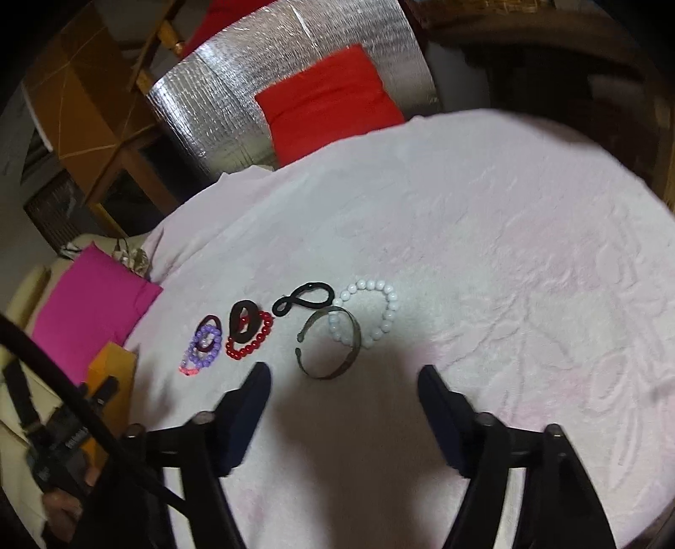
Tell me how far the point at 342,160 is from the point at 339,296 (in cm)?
35.7

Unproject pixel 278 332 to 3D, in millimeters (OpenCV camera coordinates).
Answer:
(-61, 33, 247)

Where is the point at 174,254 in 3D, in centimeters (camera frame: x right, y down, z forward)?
(-44.2, -11.3, 57.5)

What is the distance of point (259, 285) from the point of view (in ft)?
1.02

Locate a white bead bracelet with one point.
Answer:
(371, 311)

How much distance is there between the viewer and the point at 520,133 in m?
0.30

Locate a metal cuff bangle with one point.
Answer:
[331, 349]

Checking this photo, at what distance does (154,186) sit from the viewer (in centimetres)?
71.8

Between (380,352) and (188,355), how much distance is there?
10.58 inches

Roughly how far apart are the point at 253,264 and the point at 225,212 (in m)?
0.29

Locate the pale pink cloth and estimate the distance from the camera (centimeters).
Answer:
(485,254), 19.8 centimeters

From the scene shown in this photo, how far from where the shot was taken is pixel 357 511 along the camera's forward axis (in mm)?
122

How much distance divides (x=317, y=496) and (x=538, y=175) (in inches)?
15.49

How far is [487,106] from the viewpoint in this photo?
66.6cm

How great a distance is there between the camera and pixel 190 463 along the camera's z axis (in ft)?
0.17

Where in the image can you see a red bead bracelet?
[253,343]

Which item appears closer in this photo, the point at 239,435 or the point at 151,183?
the point at 239,435

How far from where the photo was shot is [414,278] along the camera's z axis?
21.3cm

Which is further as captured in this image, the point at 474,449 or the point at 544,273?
the point at 544,273

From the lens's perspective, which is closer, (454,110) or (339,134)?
(339,134)

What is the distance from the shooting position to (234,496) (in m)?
0.16

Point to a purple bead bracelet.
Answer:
[206,344]
